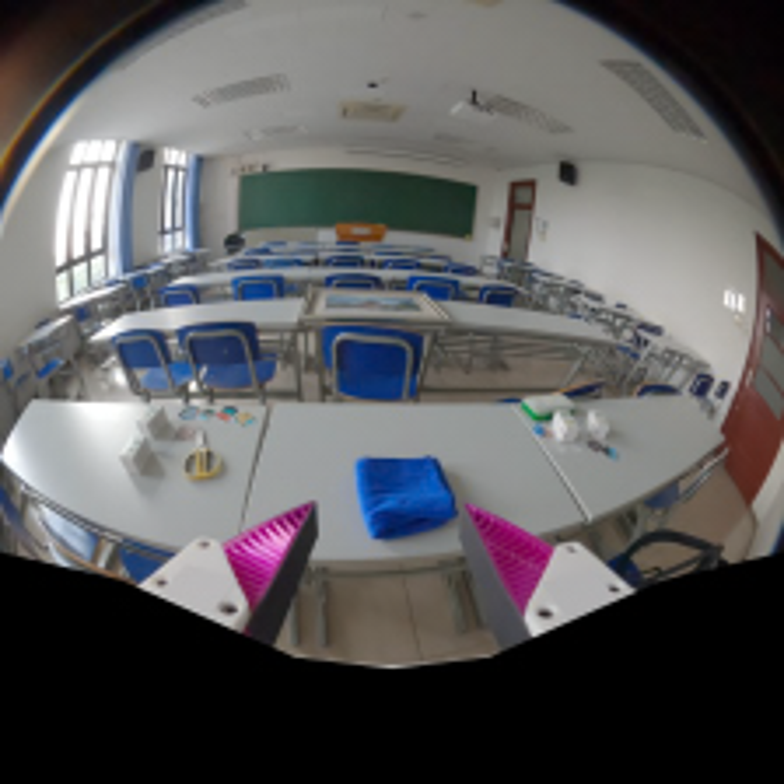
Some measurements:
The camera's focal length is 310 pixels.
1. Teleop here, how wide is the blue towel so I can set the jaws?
0.14 meters
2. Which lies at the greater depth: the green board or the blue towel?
The green board
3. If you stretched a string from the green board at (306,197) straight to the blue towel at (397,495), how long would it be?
7.11 meters
